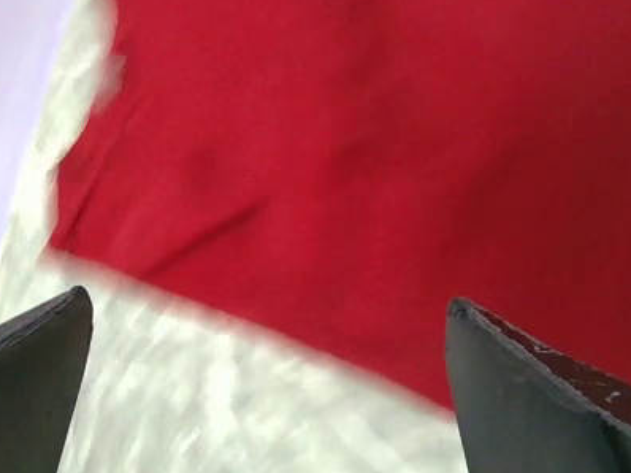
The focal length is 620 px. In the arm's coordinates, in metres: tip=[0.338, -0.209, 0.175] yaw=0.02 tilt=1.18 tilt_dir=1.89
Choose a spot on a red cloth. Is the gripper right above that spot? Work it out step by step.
Red cloth: pixel (390, 113)
Where the gripper would land: (493, 338)
Error right in the picture ≈ -0.044 m
Error up in the picture ≈ 0.113 m
Picture right, in the arm's axes = (cos(yaw), sin(yaw)) = (cos(0.02), sin(0.02)) = (1.000, 0.020)
Picture up, in the arm's axes = (-sin(yaw), cos(yaw)) = (-0.020, 1.000)
Move = error right · picture right + error up · picture up = -0.044 · (1.000, 0.020) + 0.113 · (-0.020, 1.000) = (-0.046, 0.112) m
Goal = tip + move = (0.338, -0.209) + (-0.046, 0.112) = (0.292, -0.097) m
Distance to move = √((-0.046)² + 0.112²) = 0.121 m
Lined up (within 0.02 m)? 0.121 ≥ 0.02, so no
